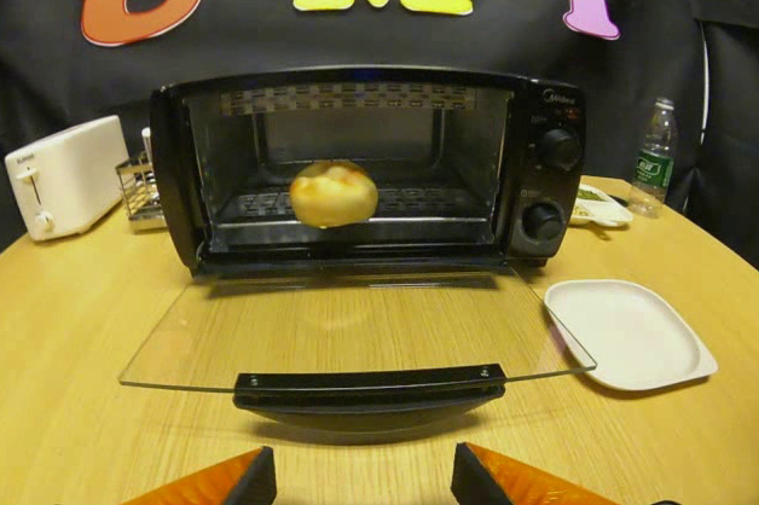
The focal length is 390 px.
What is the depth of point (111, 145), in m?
0.447
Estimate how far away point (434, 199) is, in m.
0.351
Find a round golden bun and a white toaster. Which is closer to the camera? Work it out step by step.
Round golden bun: pixel (331, 195), depth ≈ 27.0 cm
White toaster: pixel (69, 174), depth ≈ 34.9 cm
Depths: 27.0 < 34.9
Closer: round golden bun
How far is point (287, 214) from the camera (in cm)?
32.4
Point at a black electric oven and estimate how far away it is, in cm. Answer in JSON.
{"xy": [555, 108], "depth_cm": 22.4}
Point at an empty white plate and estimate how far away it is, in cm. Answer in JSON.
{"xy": [626, 335], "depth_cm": 25.3}
